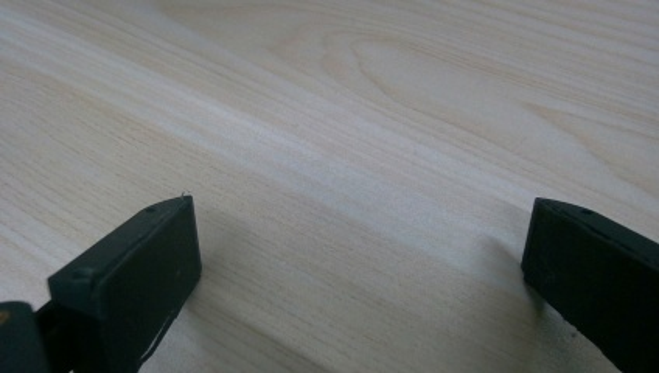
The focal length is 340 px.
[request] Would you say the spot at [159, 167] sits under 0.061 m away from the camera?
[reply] nope
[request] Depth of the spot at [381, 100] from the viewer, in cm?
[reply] 12.5 cm
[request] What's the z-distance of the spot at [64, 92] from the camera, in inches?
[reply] 5.0 in
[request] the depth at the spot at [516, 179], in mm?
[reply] 110 mm
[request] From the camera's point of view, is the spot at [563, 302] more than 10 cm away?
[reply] nope
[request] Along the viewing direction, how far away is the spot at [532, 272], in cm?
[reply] 8.8 cm
